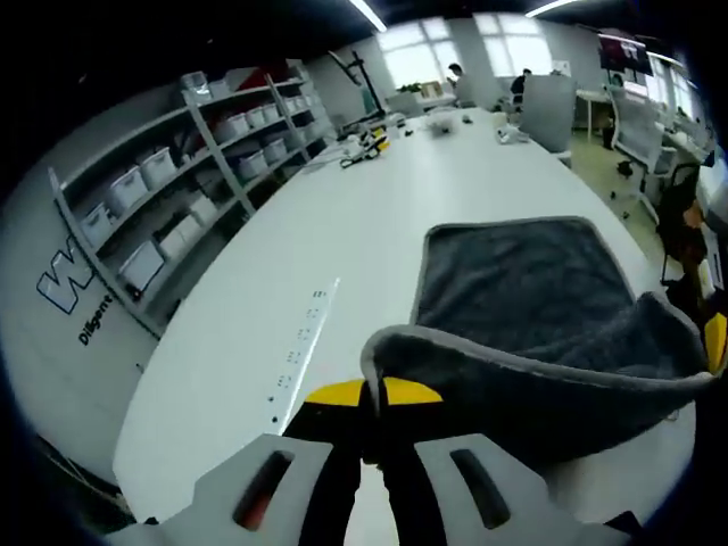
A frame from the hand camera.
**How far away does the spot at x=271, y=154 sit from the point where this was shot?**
279.5 cm

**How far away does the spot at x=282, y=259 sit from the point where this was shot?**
57.2 cm

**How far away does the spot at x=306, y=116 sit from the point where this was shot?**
378.6 cm

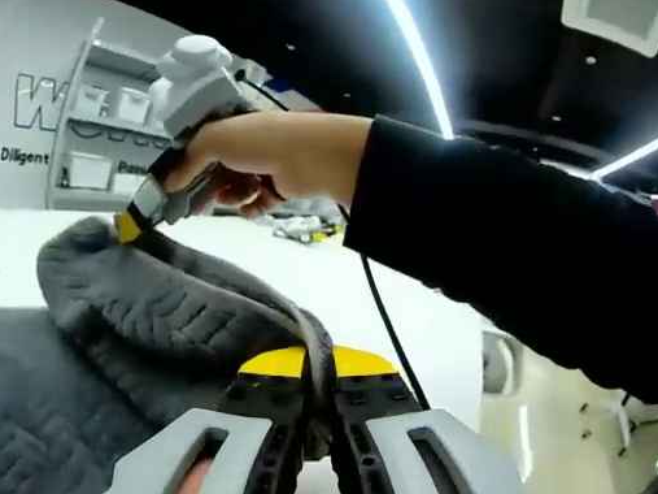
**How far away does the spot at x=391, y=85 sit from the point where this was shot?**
351.2 cm

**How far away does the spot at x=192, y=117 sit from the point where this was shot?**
16.0 cm

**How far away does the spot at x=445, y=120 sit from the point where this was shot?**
390.3 cm

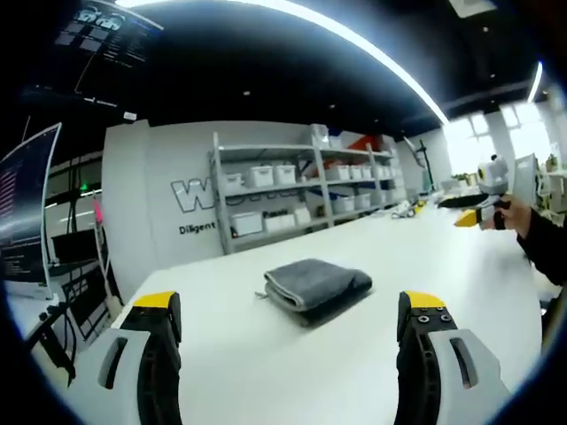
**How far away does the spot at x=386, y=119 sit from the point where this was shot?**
377.9 cm

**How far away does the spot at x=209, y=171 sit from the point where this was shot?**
259.8 cm

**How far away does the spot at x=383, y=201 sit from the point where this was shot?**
366.1 cm

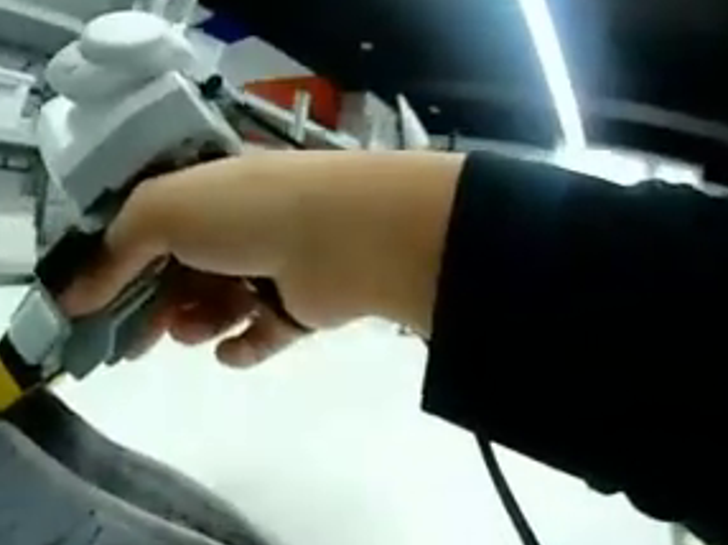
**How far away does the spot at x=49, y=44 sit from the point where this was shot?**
226.2 cm

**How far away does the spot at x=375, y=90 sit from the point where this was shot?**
529.6 cm

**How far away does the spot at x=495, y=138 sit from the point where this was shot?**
618.0 cm

